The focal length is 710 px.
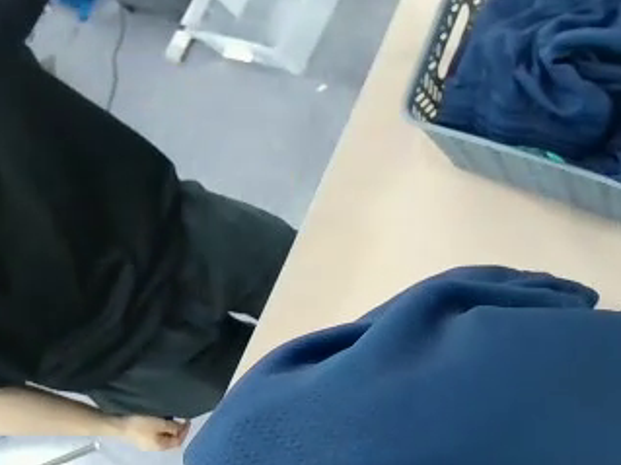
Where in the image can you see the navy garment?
(442, 430)

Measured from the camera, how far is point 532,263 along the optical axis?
2.189 ft

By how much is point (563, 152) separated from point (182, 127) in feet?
5.514

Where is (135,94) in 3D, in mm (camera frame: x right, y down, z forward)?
(-568, -464, 2258)

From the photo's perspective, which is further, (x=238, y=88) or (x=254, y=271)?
(x=238, y=88)

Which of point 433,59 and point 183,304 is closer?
point 433,59

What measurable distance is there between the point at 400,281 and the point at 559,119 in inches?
10.03

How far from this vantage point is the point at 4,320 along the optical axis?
2.072 feet

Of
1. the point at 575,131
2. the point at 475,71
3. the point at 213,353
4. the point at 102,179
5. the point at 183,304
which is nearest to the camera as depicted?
the point at 575,131

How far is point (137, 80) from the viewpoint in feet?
7.449

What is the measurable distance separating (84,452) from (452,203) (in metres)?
1.556

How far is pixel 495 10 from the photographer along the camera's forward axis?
1.943 ft

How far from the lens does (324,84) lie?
1.941m

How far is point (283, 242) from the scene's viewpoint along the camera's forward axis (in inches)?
40.06

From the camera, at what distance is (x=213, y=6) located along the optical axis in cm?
211.6

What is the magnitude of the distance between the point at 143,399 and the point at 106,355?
0.480ft

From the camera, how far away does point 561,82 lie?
521 mm

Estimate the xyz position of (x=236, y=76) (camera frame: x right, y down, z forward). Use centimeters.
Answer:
(-21.5, -47.0, 208.6)
